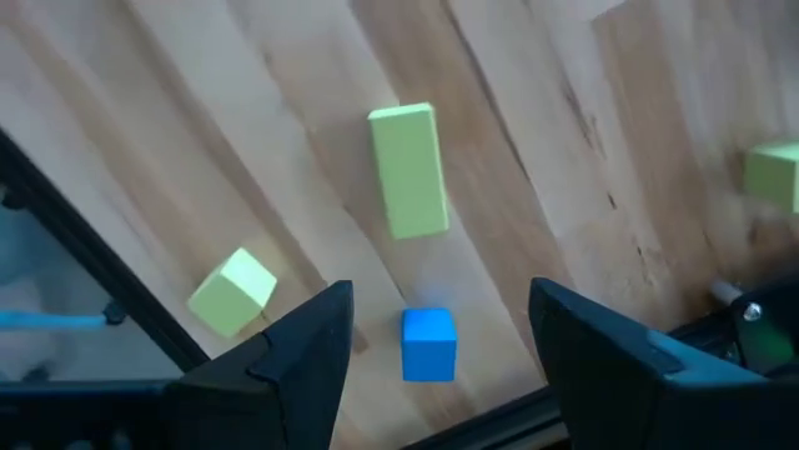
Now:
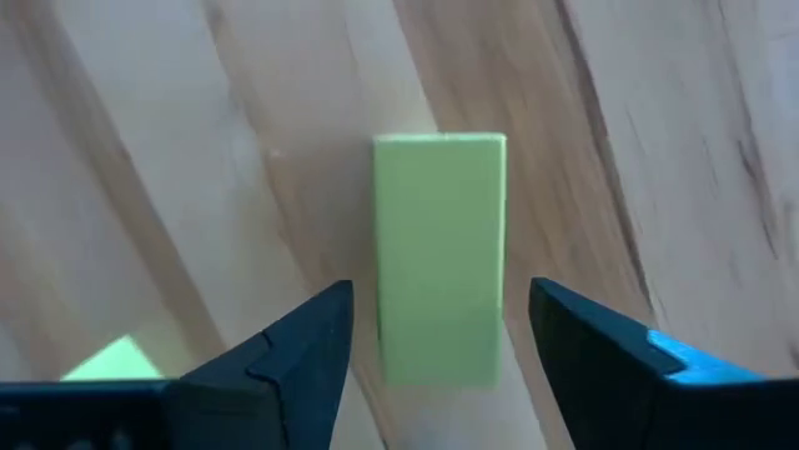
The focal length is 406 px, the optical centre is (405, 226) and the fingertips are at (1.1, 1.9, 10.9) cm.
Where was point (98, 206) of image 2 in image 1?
[215, 174]
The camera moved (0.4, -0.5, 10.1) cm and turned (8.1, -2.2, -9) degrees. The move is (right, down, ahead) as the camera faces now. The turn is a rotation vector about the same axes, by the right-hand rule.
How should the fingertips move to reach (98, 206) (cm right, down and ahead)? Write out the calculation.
Match in image 1: (215, 174)
Lens distortion: small
With the camera's turn undone = (215, 174) rotated by (-8.1, 2.2, 9) degrees = (242, 205)
Shift in x = 242 - 98 = 144 px
Pixels from centre = 242 - 405 = -163 px
Depth = (focal length * move right - pixels from centre * move ahead) / shift = (406 * 0.4 - (-163) * 10.1) / 144 = (162.4 - (-1646.3)) / 144 = 1808.7 / 144 = 12.6 cm
Right of the camera ~ -9.7 cm
Down from the camera ~ -0.6 cm
From the fingertips = (right, down, depth) - fingertips = (-9.7, -0.6, 12.6) - (1.1, 1.9, 10.9) = (-10.8, -2.5, 1.7) cm
Between the fingers? no
